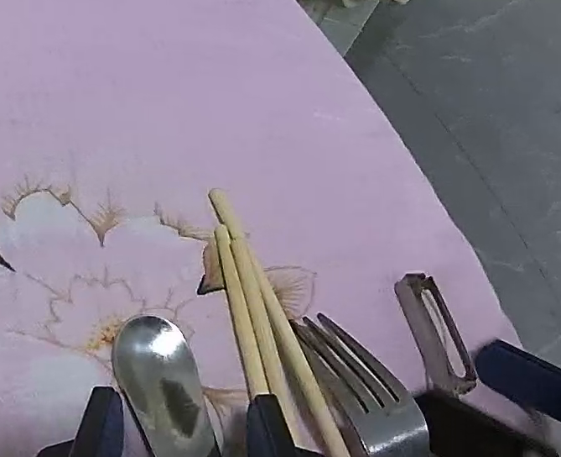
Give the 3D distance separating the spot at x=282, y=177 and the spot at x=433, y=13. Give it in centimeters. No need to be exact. 68 cm
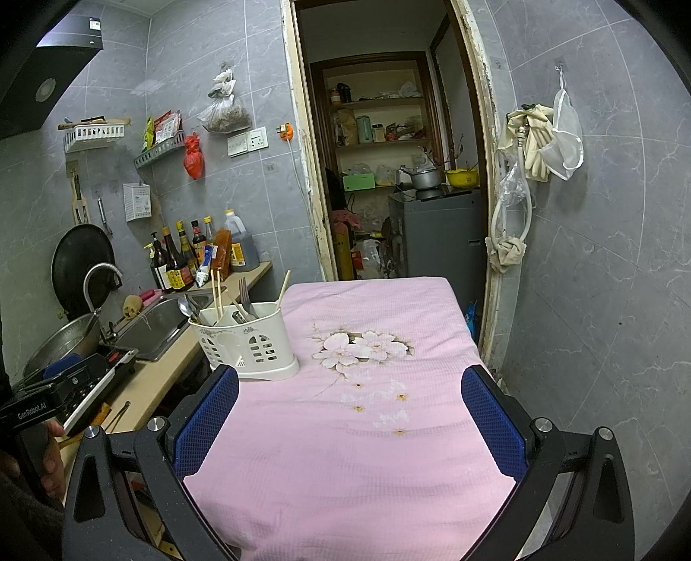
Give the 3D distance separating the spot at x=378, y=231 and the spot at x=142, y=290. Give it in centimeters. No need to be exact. 174 cm
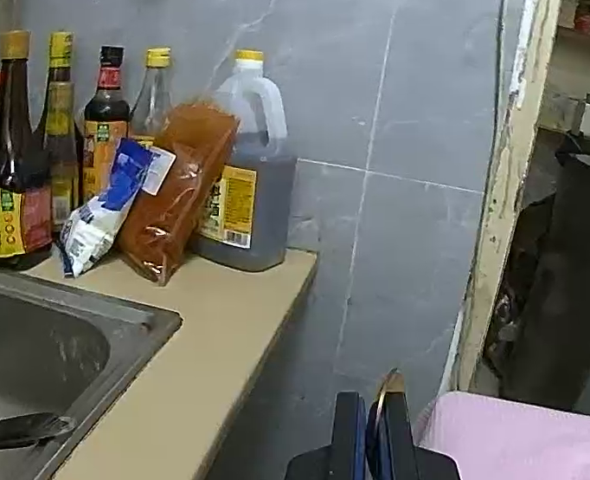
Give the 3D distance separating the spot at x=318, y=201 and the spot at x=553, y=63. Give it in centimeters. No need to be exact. 153 cm
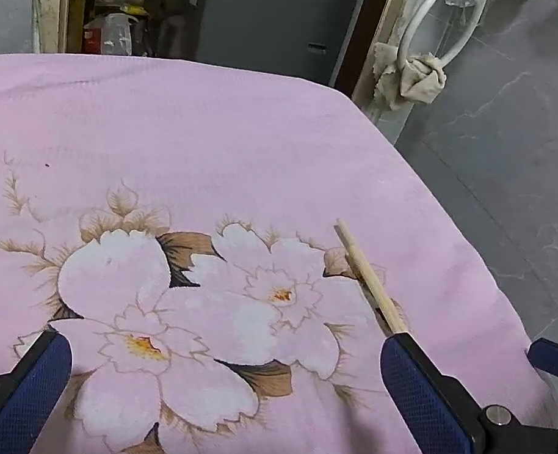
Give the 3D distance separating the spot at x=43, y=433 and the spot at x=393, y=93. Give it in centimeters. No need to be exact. 80 cm
